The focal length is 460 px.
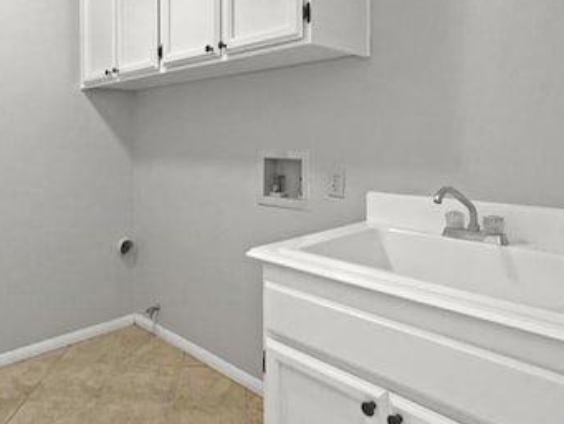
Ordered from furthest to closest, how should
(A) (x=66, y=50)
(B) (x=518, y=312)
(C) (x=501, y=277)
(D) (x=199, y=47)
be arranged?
(A) (x=66, y=50) > (D) (x=199, y=47) > (C) (x=501, y=277) > (B) (x=518, y=312)

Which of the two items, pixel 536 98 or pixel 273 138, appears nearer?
pixel 536 98

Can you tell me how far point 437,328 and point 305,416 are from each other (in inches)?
18.3

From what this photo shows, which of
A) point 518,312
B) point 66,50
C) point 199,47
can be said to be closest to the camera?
point 518,312

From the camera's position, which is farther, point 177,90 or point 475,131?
point 177,90

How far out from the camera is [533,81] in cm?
145

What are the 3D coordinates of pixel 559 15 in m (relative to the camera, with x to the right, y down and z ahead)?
(0.77, -0.57, 1.38)

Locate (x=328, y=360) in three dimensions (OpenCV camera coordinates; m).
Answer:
(0.10, 0.36, 1.22)

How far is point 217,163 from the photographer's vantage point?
7.66 ft

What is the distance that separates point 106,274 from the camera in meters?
2.80

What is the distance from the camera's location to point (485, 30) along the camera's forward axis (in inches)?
59.1

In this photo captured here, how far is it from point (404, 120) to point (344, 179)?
326 mm

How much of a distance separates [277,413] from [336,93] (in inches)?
46.0

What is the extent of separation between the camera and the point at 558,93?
1417 millimetres

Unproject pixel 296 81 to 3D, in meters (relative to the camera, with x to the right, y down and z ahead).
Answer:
(0.05, -0.56, 1.95)

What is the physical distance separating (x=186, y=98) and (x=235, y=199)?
654 mm

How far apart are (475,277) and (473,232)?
134 mm

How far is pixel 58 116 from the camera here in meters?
2.44

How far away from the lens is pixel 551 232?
147 cm

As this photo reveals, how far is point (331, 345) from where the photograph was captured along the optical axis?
1196 mm

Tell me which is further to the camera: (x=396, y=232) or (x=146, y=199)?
(x=146, y=199)

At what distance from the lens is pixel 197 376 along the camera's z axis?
94.3 inches

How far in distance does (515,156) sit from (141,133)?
2.05 meters
